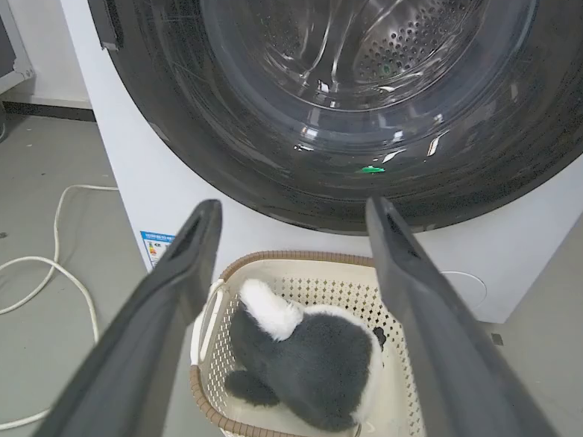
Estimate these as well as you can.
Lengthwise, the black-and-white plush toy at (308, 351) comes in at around 0.20 m.
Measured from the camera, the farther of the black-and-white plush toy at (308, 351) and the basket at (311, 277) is the basket.
